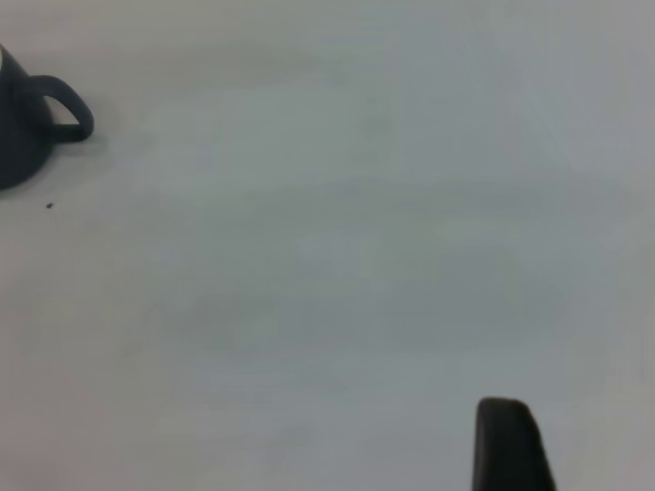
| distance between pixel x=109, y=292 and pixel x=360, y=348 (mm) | 176 |
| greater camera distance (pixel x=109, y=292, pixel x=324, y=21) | pixel x=324, y=21 |
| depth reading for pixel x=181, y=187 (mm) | 579 |
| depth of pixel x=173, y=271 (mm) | 543 |
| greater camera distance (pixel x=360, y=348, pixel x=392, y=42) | pixel x=392, y=42 |
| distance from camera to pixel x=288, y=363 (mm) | 506 |
